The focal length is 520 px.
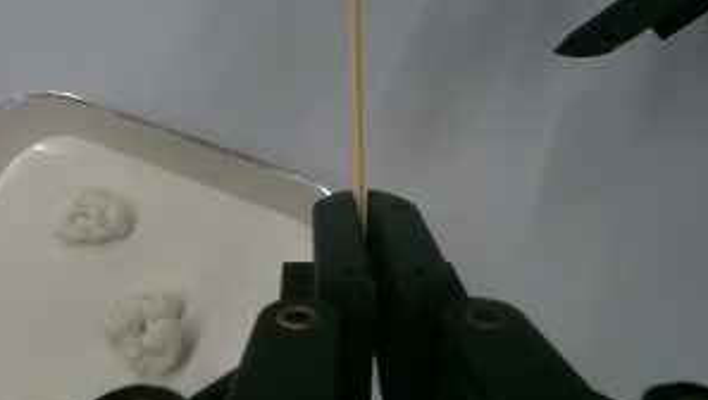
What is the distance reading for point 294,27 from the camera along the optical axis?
0.682ft

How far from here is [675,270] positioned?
161 millimetres

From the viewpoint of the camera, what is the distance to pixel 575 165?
0.581 feet

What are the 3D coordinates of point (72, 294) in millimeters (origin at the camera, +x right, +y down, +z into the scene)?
(-93, 31, 162)

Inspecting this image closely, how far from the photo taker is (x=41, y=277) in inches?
6.50

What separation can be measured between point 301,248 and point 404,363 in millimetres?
97

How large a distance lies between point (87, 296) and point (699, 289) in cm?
18.7

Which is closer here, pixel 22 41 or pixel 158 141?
pixel 158 141

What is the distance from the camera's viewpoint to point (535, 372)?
58mm

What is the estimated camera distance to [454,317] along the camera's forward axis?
2.65 inches

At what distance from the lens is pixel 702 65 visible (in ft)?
0.624

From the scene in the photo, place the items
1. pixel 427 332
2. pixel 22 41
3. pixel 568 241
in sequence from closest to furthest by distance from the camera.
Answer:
pixel 427 332
pixel 568 241
pixel 22 41

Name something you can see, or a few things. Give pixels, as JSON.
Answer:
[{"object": "skewer", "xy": [354, 63]}]

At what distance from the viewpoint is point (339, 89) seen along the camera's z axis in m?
0.194

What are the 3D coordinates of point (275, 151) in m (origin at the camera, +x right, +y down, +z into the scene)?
(-0.029, -0.018, 0.184)

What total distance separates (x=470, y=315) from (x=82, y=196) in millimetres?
153

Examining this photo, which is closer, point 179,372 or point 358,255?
point 358,255

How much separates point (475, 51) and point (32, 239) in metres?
0.174
